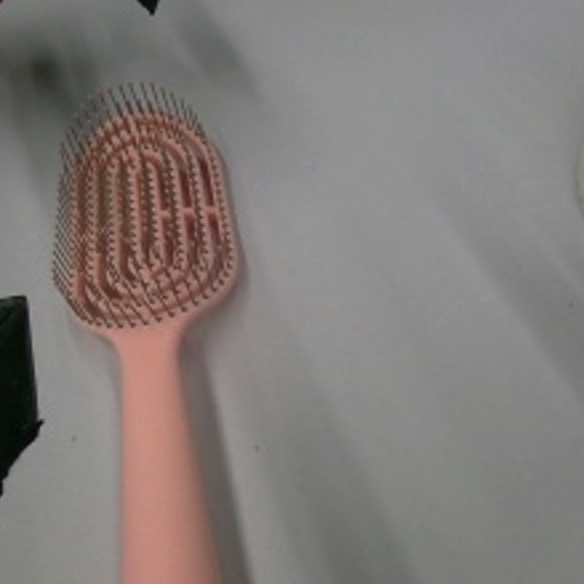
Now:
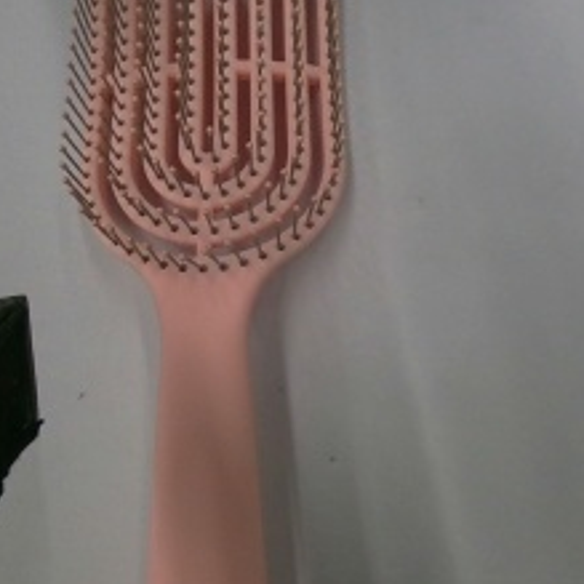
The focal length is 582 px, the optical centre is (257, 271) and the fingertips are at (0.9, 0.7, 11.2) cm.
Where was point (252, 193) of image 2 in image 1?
[175, 279]
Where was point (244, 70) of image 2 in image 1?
[165, 215]
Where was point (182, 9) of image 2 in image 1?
[126, 189]
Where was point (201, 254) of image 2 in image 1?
[144, 316]
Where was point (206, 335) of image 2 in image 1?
[151, 364]
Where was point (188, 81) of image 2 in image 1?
[131, 226]
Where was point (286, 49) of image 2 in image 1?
[191, 200]
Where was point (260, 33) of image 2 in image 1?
[174, 194]
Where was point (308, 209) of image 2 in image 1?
[213, 282]
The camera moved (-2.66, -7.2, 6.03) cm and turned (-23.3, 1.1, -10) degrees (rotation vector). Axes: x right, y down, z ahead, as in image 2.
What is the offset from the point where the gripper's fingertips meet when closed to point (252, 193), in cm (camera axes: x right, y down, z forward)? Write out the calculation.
Match in image 1: (175, 279)
Lens distortion: small
With the camera's turn undone = (175, 279) rotated by (23.3, -1.1, 10) degrees = (178, 13)
Shift in y = 13 - 193 = -180 px
Pixels from centre = 13 - 271 = -258 px
Depth = (focal length × move down - pixels from centre × move ahead) / shift = (582 × (-7.2) - (-258) × 6.03) / (-180) = (-4190.4 - (-1555.74)) / (-180) = -2634.66 / (-180) = 14.6 cm
Right of the camera = (x - centre x) × depth / focal length = (252 - 257) × 14.6 / 582 = -0.1 cm
Down from the camera = (y - centre y) × depth / focal length = (193 - 271) × 14.6 / 582 = -2.0 cm
From the fingertips = (right, down, depth) - fingertips = (-0.1, -2.0, 14.6) - (0.9, 0.7, 11.2) = (-1.0, -2.7, 3.4) cm
Between the fingers? no
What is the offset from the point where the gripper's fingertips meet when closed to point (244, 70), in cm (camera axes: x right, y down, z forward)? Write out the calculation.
Match in image 1: (165, 215)
Lens distortion: small
With the camera's turn undone = (165, 215) rotated by (23.3, -1.1, 10) degrees = (175, -68)
Shift in y = -68 - 70 = -138 px
Pixels from centre = -68 - 271 = -339 px
Depth = (focal length × move down - pixels from centre × move ahead) / shift = (582 × (-7.2) - (-339) × 6.03) / (-138) = (-4190.4 - (-2044.17)) / (-138) = -2146.23 / (-138) = 15.6 cm
Right of the camera = (x - centre x) × depth / focal length = (244 - 257) × 15.6 / 582 = -0.3 cm
Down from the camera = (y - centre y) × depth / focal length = (70 - 271) × 15.6 / 582 = -5.4 cm
From the fingertips = (right, down, depth) - fingertips = (-0.3, -5.4, 15.6) - (0.9, 0.7, 11.2) = (-1.2, -6.1, 4.4) cm
Between the fingers? no
